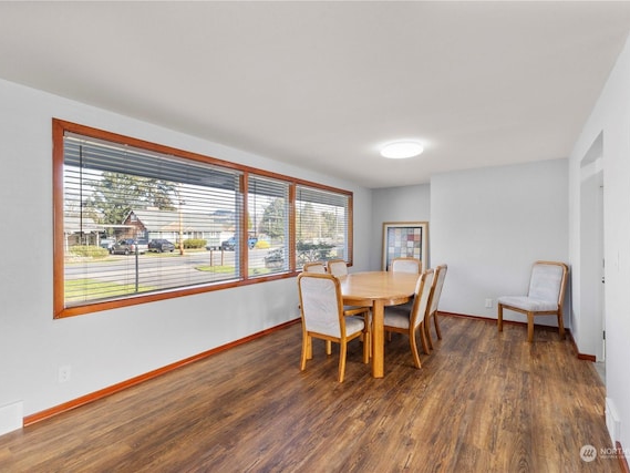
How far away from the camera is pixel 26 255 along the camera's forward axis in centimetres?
207

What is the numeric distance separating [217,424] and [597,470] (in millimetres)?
2219

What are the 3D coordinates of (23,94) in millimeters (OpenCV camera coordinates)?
(-1979, -962, 2065)

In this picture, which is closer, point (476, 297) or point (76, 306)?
point (76, 306)

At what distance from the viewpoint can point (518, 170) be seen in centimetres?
447

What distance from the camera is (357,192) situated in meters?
6.14

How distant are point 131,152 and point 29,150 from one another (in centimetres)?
72

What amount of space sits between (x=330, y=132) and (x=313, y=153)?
2.66ft

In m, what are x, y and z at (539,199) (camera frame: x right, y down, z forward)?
(3.06, -0.50, 4.32)

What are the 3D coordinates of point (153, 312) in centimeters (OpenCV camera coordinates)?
(-147, 69, 279)

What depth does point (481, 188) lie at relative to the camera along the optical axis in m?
4.73

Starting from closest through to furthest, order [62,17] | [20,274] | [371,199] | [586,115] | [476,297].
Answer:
[62,17], [20,274], [586,115], [476,297], [371,199]

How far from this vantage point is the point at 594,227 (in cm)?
319

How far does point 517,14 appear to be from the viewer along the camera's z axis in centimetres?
143

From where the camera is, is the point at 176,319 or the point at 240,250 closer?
the point at 176,319

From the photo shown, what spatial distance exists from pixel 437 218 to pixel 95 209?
15.1ft

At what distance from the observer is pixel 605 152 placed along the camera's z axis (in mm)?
2162

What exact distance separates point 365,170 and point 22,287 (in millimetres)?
4117

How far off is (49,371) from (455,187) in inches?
206

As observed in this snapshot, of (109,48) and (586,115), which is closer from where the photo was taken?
(109,48)

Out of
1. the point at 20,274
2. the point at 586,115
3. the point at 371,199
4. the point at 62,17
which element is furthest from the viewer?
the point at 371,199

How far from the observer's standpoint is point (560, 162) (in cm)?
420

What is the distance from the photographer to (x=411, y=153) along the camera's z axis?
3374 millimetres
